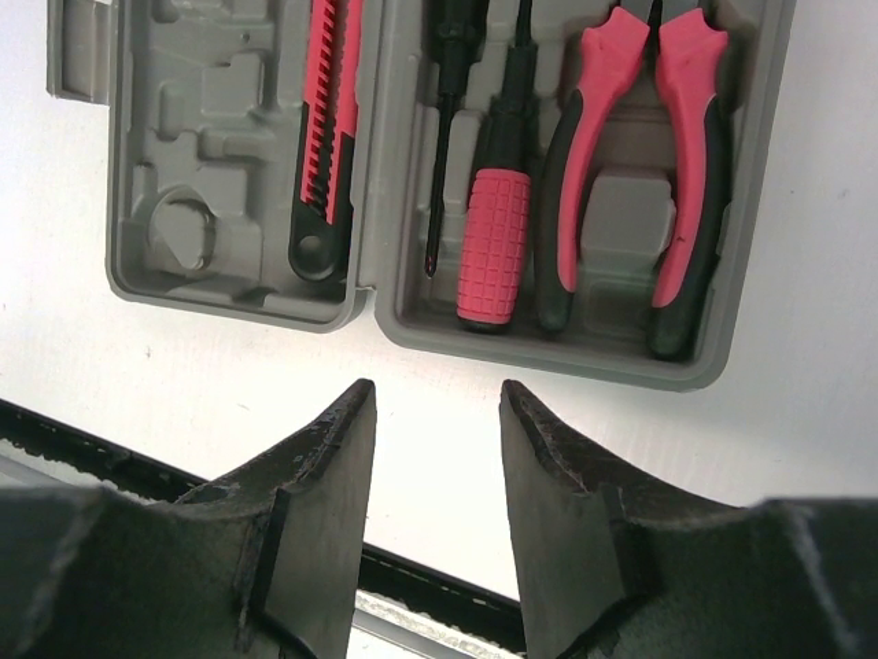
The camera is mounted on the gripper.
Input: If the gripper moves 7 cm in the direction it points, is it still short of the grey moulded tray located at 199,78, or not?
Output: yes
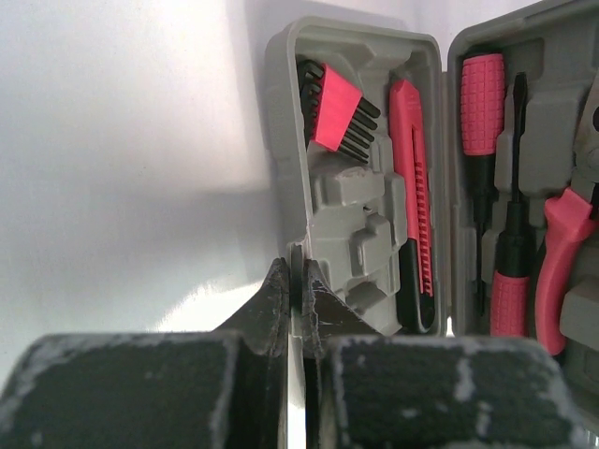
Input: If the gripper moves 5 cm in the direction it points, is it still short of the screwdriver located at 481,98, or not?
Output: yes
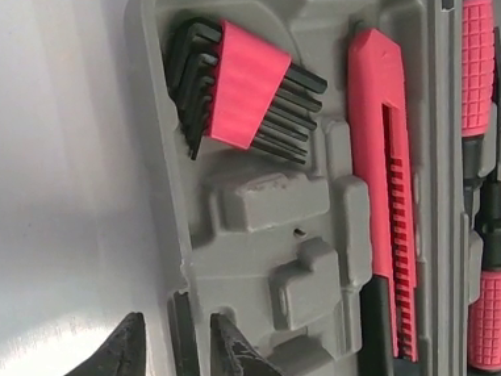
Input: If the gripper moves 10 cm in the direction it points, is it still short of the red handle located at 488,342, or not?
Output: no
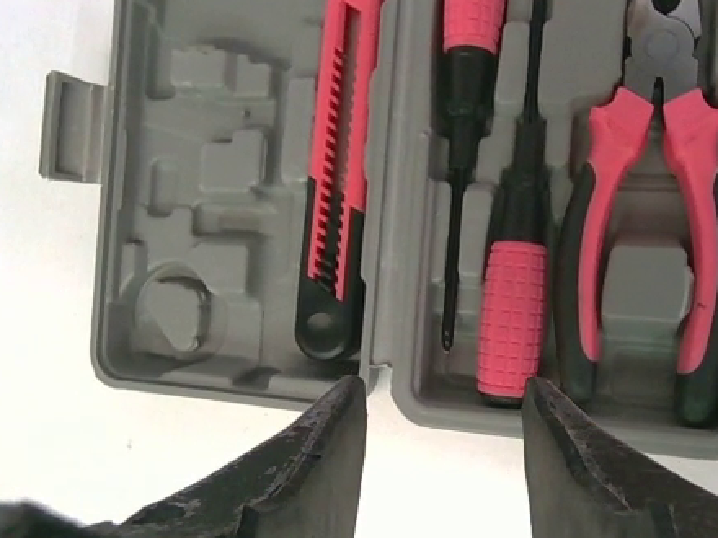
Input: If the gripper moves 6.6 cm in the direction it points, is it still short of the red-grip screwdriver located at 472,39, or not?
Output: yes
